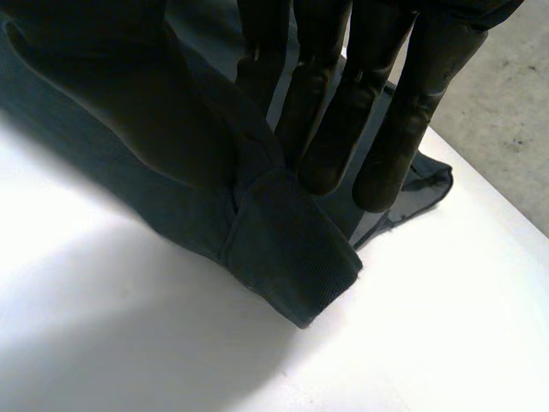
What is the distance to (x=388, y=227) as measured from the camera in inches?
10.80

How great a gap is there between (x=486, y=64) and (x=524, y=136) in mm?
142

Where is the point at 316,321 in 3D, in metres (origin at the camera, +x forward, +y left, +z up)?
(0.168, -0.023, -0.059)

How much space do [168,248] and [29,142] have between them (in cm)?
8.3

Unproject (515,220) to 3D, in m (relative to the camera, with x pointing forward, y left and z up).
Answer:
(0.509, -0.372, -0.026)

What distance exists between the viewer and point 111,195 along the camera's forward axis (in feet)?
0.521

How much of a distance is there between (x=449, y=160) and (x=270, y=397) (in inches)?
21.27

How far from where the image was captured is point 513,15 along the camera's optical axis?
0.552 metres

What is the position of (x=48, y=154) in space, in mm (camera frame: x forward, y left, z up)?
(158, 105, 23)

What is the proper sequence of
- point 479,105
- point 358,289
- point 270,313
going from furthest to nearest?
point 479,105 > point 358,289 > point 270,313

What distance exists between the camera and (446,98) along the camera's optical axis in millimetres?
635

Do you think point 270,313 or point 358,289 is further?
point 358,289

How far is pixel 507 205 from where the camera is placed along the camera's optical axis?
1.803 feet

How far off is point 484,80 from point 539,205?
23.4 centimetres

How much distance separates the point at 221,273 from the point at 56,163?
9.3 centimetres

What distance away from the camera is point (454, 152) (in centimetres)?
61.7

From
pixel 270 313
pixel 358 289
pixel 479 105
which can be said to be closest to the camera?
pixel 270 313

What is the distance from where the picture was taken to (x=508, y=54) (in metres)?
0.562

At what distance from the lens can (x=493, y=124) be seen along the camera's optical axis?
587 mm

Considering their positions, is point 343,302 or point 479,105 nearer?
point 343,302

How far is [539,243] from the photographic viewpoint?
491mm
